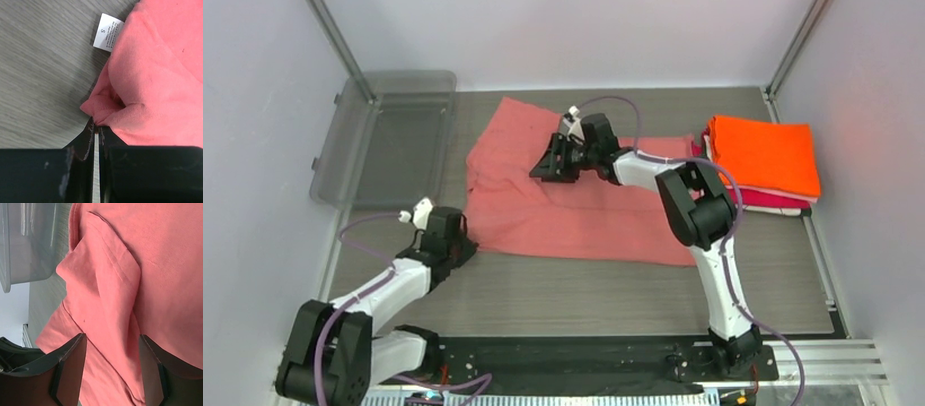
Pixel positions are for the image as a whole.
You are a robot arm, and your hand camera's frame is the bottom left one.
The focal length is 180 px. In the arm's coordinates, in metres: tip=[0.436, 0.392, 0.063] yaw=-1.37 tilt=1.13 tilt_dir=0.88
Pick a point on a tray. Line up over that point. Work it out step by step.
Tray: at (21, 240)
Going straight down, the gripper lands at: (126, 334)
Offset right in the image ~ -0.204 m
Offset up in the image ~ 0.120 m
Image right, in the arm's axes = (cos(yaw), sin(yaw)) = (cos(-1.37), sin(-1.37)) = (0.199, -0.980)
Image up, in the arm's axes = (-sin(yaw), cos(yaw)) = (0.980, 0.199)
Move = offset right * image right + offset up * image up = -0.204 * (0.199, -0.980) + 0.120 * (0.980, 0.199) = (0.077, 0.224) m
Goal = tip + move = (0.436, 0.392) + (0.077, 0.224) = (0.513, 0.616) m
Distance to move = sqrt(0.077**2 + 0.224**2) = 0.237 m
Lined up before moving (within 0.02 m)? 0.237 >= 0.02, so no
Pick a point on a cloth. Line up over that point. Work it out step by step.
Cloth: at (114, 310)
Going straight down, the gripper lands at: (126, 334)
Offset right in the image ~ -0.010 m
Offset up in the image ~ 0.020 m
Image right, in the arm's axes = (cos(yaw), sin(yaw)) = (cos(-1.37), sin(-1.37)) = (0.199, -0.980)
Image up, in the arm's axes = (-sin(yaw), cos(yaw)) = (0.980, 0.199)
Move = offset right * image right + offset up * image up = -0.010 * (0.199, -0.980) + 0.020 * (0.980, 0.199) = (0.018, 0.014) m
Goal = tip + move = (0.436, 0.392) + (0.018, 0.014) = (0.454, 0.406) m
Distance to move = sqrt(0.018**2 + 0.014**2) = 0.023 m
Lined up before moving (within 0.02 m)? 0.023 >= 0.02, so no
